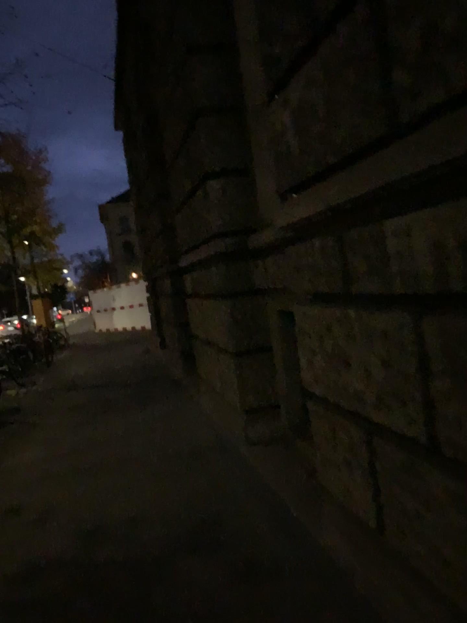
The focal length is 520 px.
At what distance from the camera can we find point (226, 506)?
3359 mm

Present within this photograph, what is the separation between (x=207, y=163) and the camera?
14.1 feet

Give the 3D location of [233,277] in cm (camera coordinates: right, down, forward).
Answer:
(1, -23, 447)

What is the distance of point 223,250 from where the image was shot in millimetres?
4523

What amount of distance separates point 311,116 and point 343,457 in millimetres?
1500

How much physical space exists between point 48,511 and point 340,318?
9.09 feet

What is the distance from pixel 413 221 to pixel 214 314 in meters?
3.37

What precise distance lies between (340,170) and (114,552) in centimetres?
246

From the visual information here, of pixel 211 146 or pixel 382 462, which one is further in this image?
pixel 211 146

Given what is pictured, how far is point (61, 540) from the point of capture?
327 cm

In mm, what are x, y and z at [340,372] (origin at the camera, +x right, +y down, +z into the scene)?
(475, 297, 2283)

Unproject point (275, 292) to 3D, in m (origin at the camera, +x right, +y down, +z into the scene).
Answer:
(0.32, -0.10, 3.97)

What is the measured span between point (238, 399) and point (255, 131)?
2.27 metres

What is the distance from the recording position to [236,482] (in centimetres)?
371

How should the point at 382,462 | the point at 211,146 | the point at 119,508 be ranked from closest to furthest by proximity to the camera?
the point at 382,462, the point at 119,508, the point at 211,146

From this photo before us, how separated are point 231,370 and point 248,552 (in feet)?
6.20

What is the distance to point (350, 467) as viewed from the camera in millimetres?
2314

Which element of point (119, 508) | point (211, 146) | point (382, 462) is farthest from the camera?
point (211, 146)

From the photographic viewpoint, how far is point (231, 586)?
250 centimetres

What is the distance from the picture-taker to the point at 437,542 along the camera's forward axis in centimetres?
171

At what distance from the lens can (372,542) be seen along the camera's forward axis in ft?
7.32
